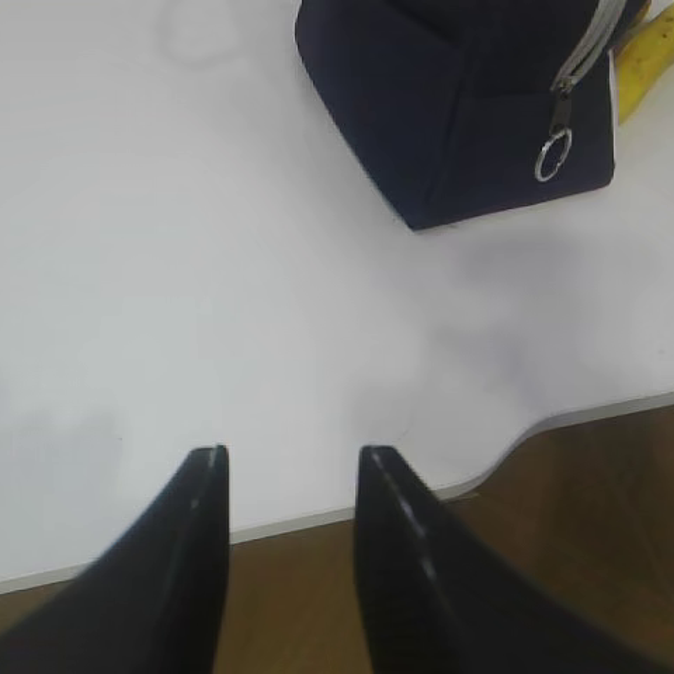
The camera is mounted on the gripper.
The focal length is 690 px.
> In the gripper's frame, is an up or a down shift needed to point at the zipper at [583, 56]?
up
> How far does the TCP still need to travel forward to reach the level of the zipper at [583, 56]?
28.4 cm
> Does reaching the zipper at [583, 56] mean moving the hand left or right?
right
